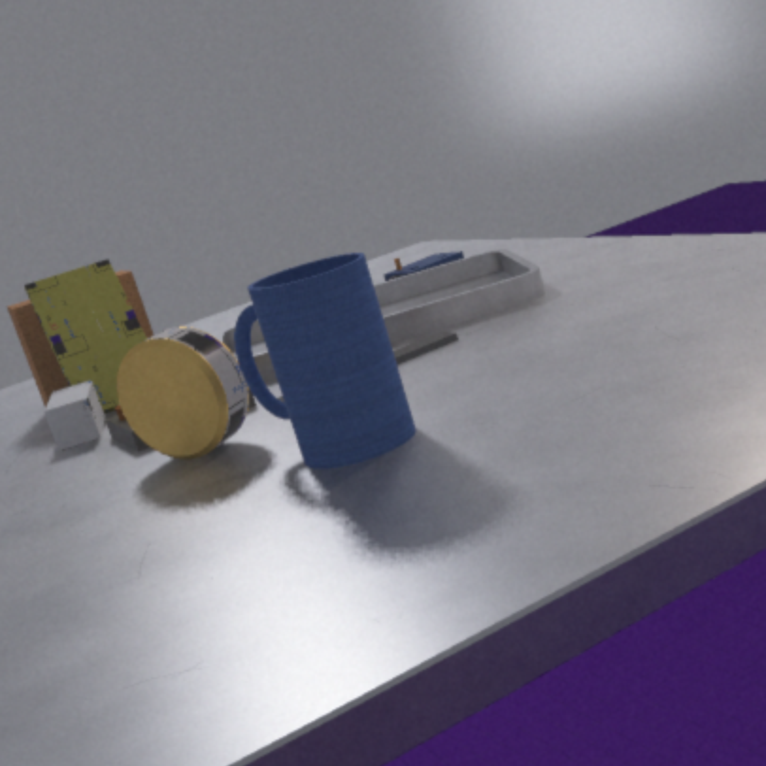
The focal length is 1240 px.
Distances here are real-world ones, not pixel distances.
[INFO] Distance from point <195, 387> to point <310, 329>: 14.2 cm
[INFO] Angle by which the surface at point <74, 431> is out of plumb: 0 degrees
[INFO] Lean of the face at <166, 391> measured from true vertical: 0 degrees
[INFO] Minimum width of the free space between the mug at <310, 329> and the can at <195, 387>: 3.0 cm
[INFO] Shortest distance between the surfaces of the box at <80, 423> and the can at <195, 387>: 12.2 cm
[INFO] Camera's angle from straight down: 77 degrees
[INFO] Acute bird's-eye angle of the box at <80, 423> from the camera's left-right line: 80 degrees
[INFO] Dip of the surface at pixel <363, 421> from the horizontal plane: 90 degrees
